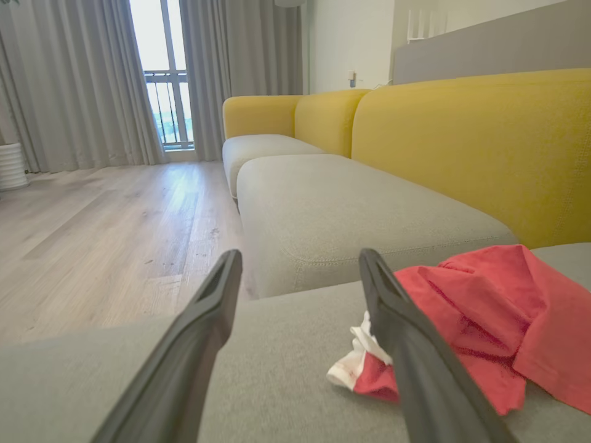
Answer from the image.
1. the depth at the surface at (172,264)? (in m)
1.22
2. Is the surface at (28,371) at less than 0.5 m from the camera?
yes
3. Give me the depth of the surface at (567,159). (in m)
0.60
4. the surface at (164,56) or the surface at (380,159) nearer to camera
surface at (380,159)
